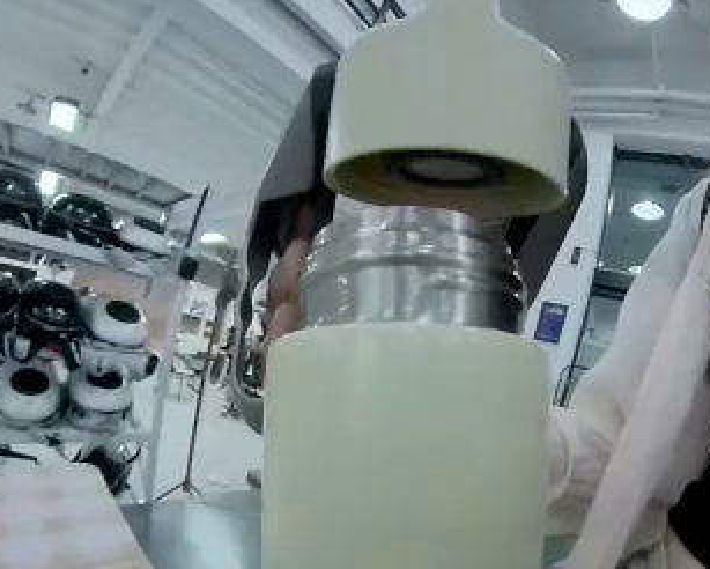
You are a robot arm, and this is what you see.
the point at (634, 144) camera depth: 3.7 metres
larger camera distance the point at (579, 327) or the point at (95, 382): the point at (579, 327)
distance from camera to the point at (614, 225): 3.7 metres
